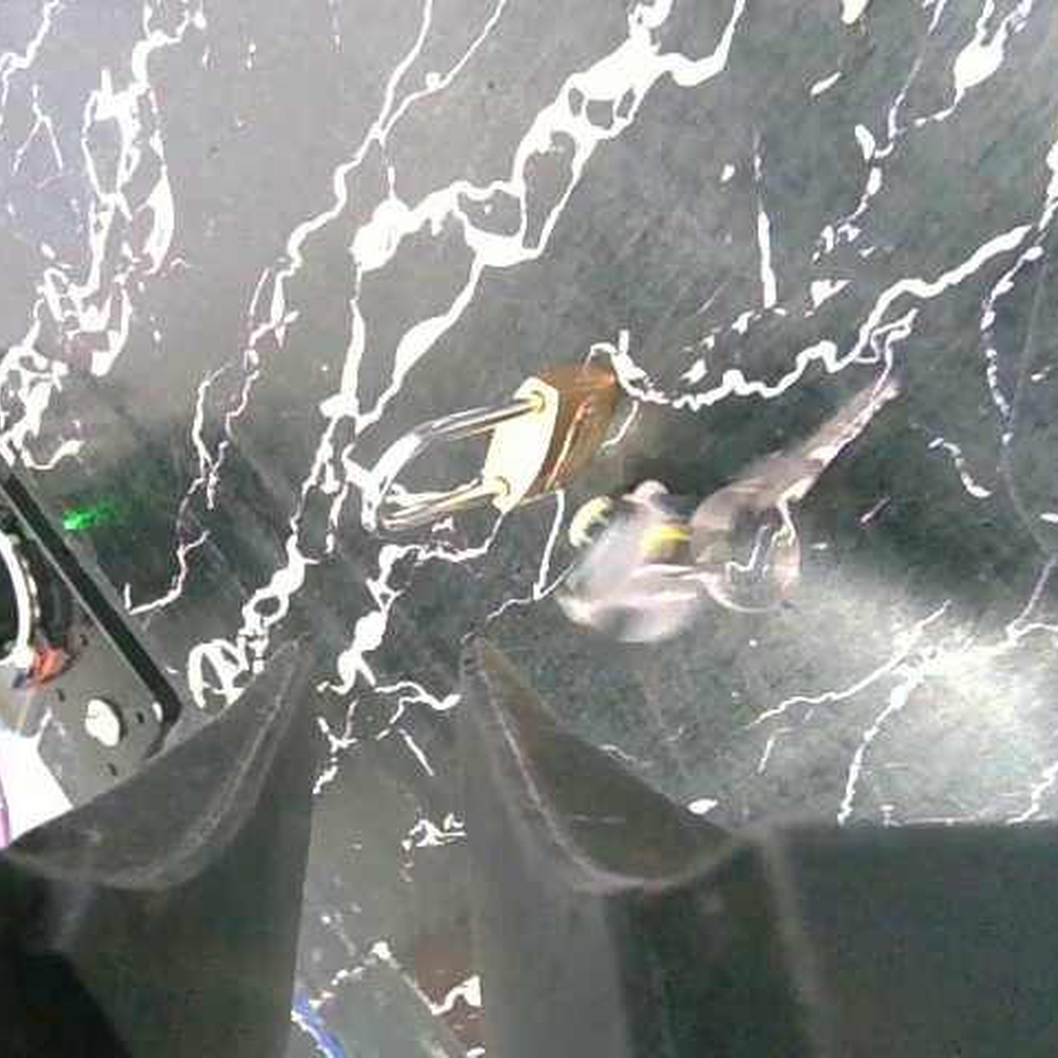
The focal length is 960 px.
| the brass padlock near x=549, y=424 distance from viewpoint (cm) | 20 |
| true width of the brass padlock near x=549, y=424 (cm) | 2 |
